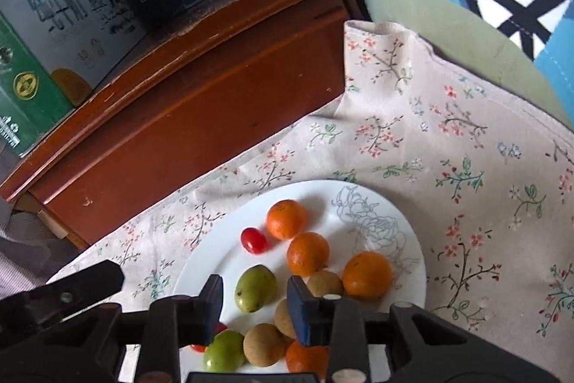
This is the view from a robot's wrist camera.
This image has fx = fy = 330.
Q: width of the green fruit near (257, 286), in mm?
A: Approximately 35mm.
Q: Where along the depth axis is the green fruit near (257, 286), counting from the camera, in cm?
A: Approximately 23.3cm.
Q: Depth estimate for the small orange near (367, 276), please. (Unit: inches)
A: Approximately 7.5in.
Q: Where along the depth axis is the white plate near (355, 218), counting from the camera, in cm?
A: Approximately 24.6cm.
